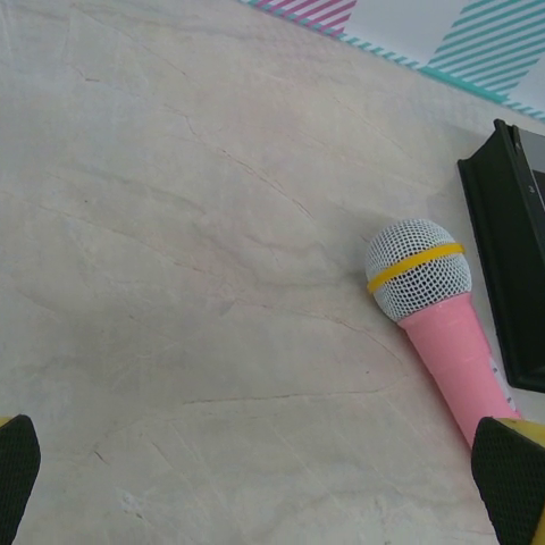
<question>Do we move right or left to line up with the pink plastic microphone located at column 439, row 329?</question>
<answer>Right, no doubt.</answer>
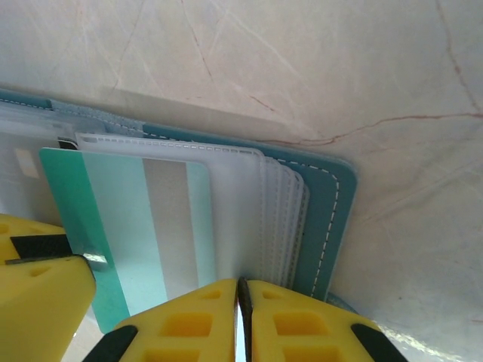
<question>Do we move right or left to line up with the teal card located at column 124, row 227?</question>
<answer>Left, no doubt.</answer>
